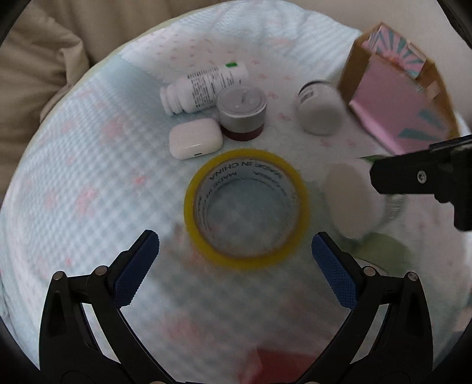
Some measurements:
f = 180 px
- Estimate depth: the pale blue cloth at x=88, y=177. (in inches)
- 7.2 inches.
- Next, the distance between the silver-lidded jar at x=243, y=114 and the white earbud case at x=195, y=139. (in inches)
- 2.2 inches.
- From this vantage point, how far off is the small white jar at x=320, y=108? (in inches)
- 6.5 inches.
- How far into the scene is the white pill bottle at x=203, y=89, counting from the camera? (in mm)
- 181 millimeters.
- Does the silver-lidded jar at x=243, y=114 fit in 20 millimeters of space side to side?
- No.
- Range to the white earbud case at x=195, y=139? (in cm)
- 18.0 centimeters.
